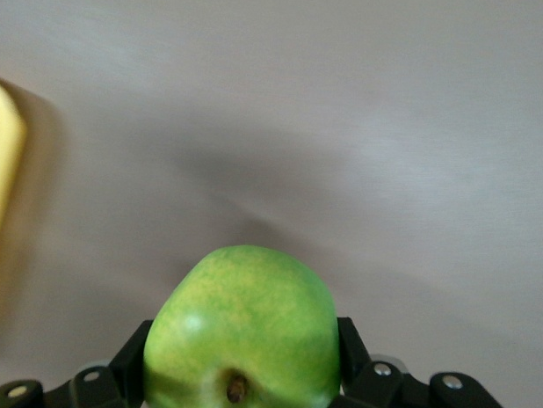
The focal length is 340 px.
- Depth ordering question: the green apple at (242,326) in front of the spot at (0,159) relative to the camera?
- yes
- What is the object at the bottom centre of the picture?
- It is a green apple.
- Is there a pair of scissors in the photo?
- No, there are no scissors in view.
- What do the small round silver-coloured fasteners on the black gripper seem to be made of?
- Metal
